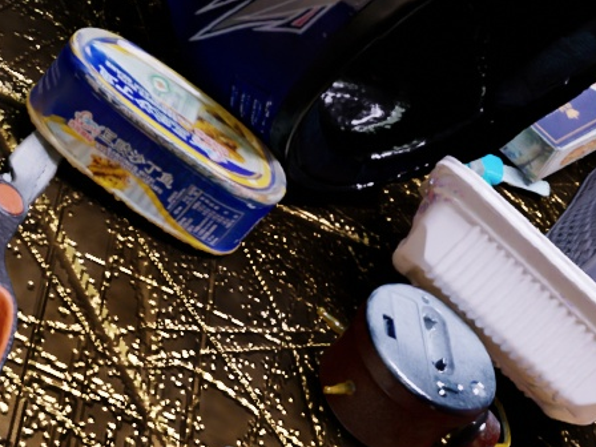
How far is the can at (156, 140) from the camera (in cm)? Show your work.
Edge pixels: (52, 62), (262, 219)
True span ≈ 14.6 cm
Span in the image = √((262 − 52)² + (219 − 62)²) = 262 px
Focal length ≈ 1220 px
Depth = focal length × true span ÷ span in the image = 1220 × 14.6 ÷ 262 = 68.0 cm
